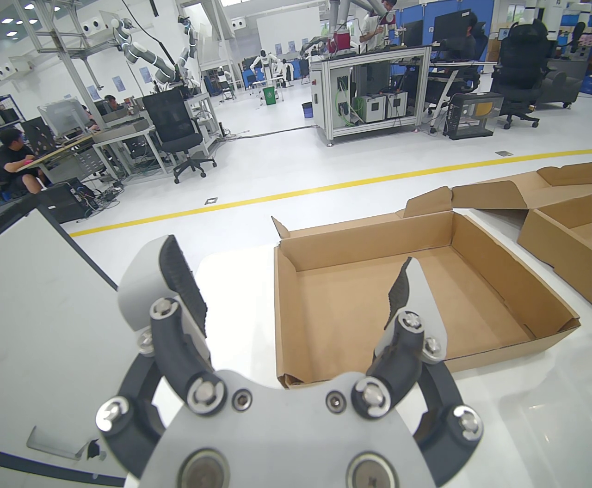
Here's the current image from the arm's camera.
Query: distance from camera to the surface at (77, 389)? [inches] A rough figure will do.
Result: 15 inches
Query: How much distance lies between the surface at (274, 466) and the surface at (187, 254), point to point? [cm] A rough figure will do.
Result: 183 centimetres
